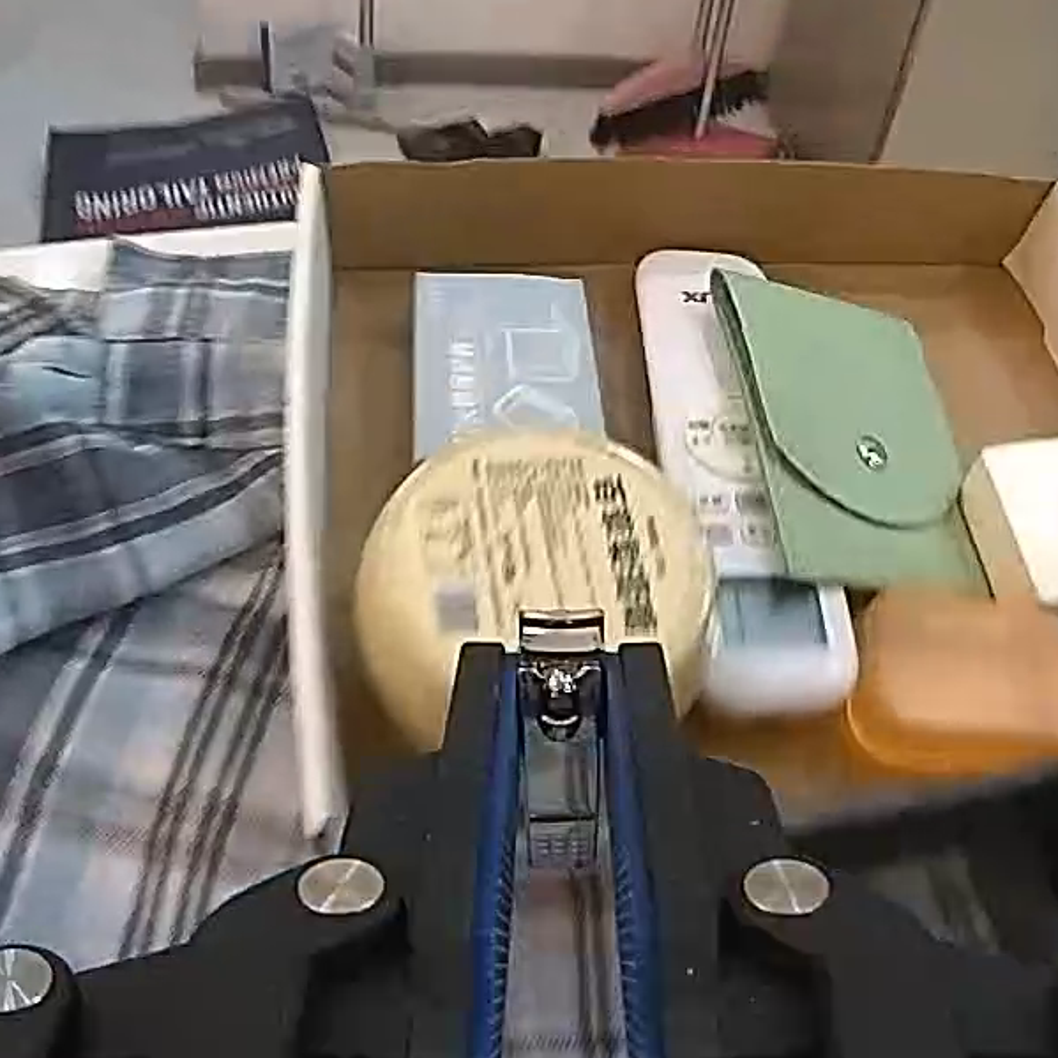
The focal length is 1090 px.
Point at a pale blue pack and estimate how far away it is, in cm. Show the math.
Location: (502, 359)
Endpoints: (413, 368), (593, 348)
Size in the image = √((593 - 413)² + (368 - 348)²) = 181 px
Real size ≈ 4.7 cm
Distance = focal length × real size / size in the image = 1090 × 4.7 / 181 = 28.3 cm
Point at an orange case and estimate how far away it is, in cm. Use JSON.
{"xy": [967, 705], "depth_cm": 22.6}
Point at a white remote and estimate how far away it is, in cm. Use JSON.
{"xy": [737, 474], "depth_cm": 26.4}
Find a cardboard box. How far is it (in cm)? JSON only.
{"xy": [317, 474], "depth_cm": 23.6}
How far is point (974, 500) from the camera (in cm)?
27.6
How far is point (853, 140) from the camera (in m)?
1.43
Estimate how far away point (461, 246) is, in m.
0.31
